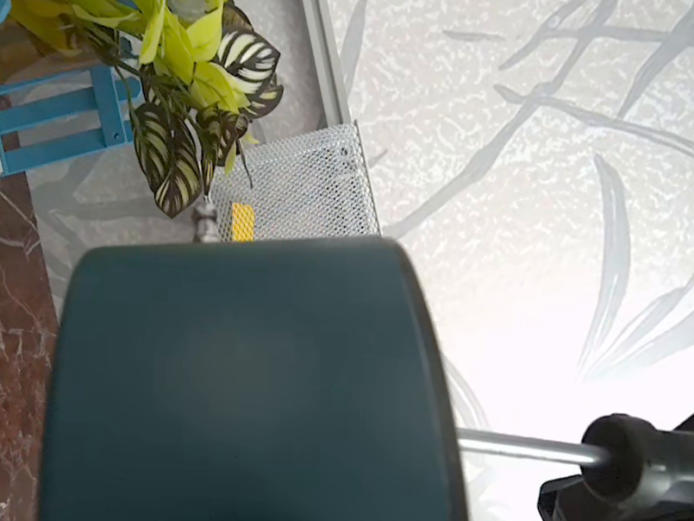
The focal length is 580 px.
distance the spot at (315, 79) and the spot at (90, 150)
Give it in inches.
11.8 inches
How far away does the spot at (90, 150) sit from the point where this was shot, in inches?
21.9 inches
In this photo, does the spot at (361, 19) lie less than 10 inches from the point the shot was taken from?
no
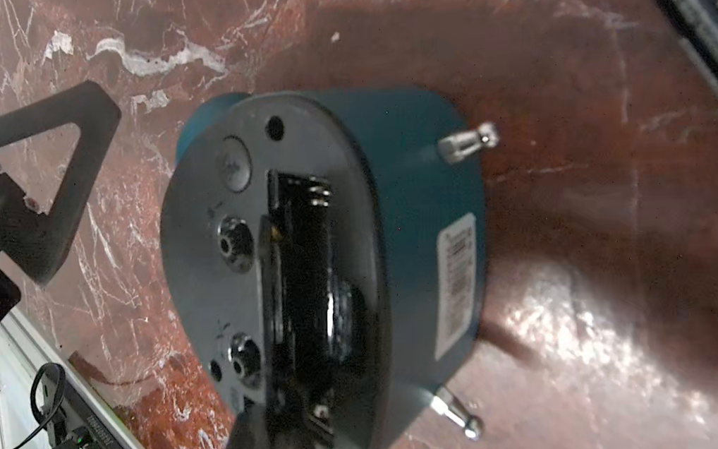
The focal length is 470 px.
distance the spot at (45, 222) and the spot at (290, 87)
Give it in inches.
4.2 inches
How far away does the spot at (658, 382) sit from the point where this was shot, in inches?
4.9 inches
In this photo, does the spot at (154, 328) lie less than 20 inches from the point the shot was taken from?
yes
